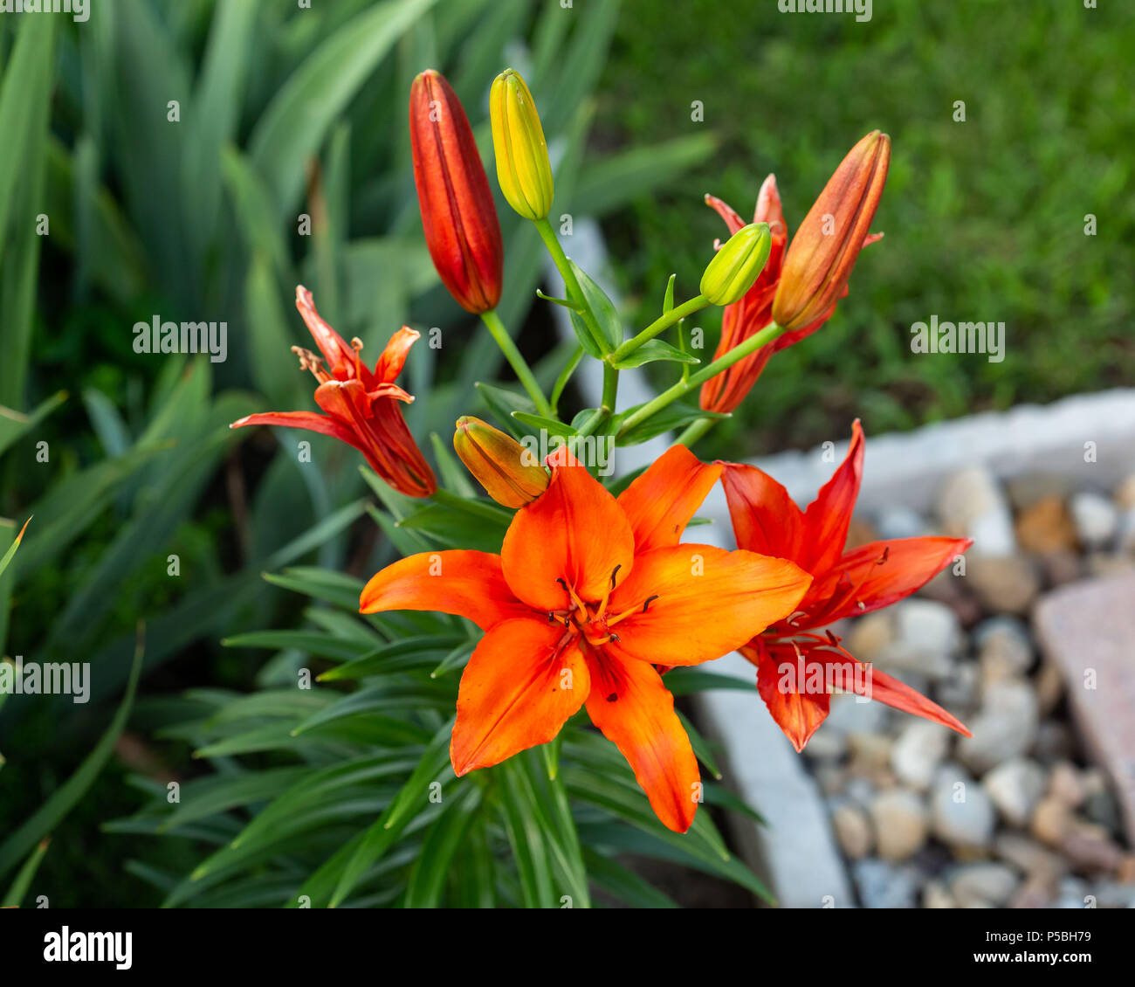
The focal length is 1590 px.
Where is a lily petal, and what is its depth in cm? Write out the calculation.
Location: (699, 603)
Edge pixels: (611, 628), (810, 578)
Size in pixels = √((810 − 611)² + (628 − 578)²) = 205 px
True size ≈ 6.4 cm
Depth = focal length × true size ÷ size in pixels = 1590 × 6.4 ÷ 205 = 49.6 cm
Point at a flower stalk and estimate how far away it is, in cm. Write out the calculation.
Location: (703, 376)
Edge pixels: (619, 430), (782, 326)
Size in pixels = √((782 − 619)² + (430 − 326)²) = 193 px
True size ≈ 6.3 cm
Depth = focal length × true size ÷ size in pixels = 1590 × 6.3 ÷ 193 = 51.9 cm
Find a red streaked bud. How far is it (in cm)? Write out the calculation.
Location: (455, 195)
Edge pixels: (426, 72), (480, 310)
Size in pixels = √((480 − 426)² + (310 − 72)²) = 244 px
True size ≈ 8.1 cm
Depth = focal length × true size ÷ size in pixels = 1590 × 8.1 ÷ 244 = 52.8 cm
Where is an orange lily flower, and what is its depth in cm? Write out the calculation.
Location: (595, 619)
Edge pixels: (363, 612), (795, 568)
Size in pixels = √((795 − 363)² + (612 − 568)²) = 434 px
True size ≈ 13.6 cm
Depth = focal length × true size ÷ size in pixels = 1590 × 13.6 ÷ 434 = 49.8 cm
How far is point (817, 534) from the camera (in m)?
0.537
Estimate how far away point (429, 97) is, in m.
0.517
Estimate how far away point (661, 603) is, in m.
0.499
